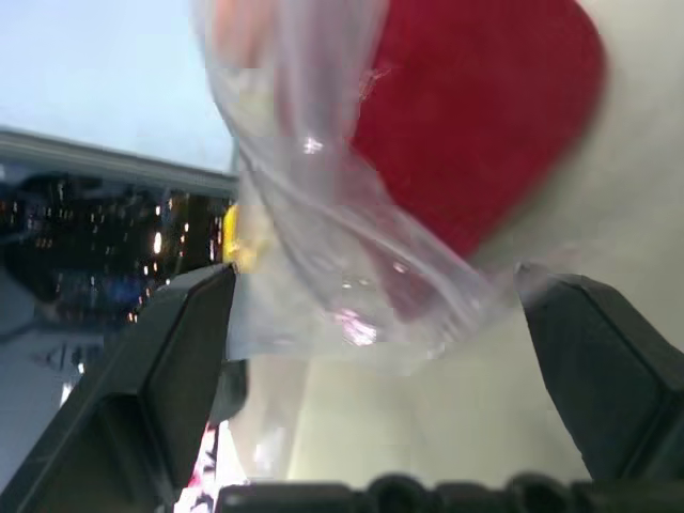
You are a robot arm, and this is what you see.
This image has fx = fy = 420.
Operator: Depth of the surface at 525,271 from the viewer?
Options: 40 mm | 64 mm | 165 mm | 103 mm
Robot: 103 mm
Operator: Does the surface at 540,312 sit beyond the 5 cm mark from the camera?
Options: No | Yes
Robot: Yes
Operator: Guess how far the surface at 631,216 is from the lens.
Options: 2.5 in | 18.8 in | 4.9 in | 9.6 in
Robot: 4.9 in
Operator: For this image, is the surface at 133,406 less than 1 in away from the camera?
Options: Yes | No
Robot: No
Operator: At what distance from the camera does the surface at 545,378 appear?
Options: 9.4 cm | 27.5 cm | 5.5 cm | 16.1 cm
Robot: 9.4 cm
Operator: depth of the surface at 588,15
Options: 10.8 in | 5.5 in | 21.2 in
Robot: 5.5 in
